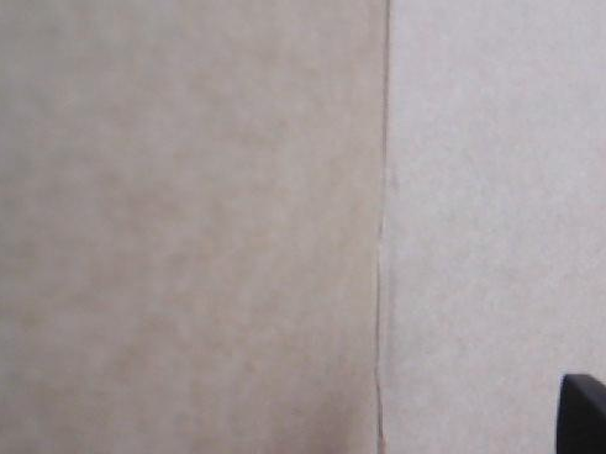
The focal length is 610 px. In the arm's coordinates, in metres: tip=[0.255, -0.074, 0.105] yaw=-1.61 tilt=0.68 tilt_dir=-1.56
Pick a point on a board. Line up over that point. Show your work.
Board: at (243, 247)
Where the gripper would land: (315, 373)
Offset right in the picture: about -0.013 m
Offset up in the picture: about 0.033 m
Picture right, in the arm's axes = (cos(yaw), sin(yaw)) = (cos(-1.61), sin(-1.61)) = (-0.039, -0.999)
Picture up, in the arm's axes = (-sin(yaw), cos(yaw)) = (0.999, -0.039)
Move = offset right * picture right + offset up * picture up = -0.013 * (-0.039, -0.999) + 0.033 * (0.999, -0.039) = (0.033, 0.012) m
Goal = tip + move = (0.255, -0.074) + (0.033, 0.012) = (0.288, -0.062) m
Length of the move = sqrt(0.033^2 + 0.012^2) = 0.035 m
Already lined up (within 0.02 m)? 0.035 >= 0.02, so no
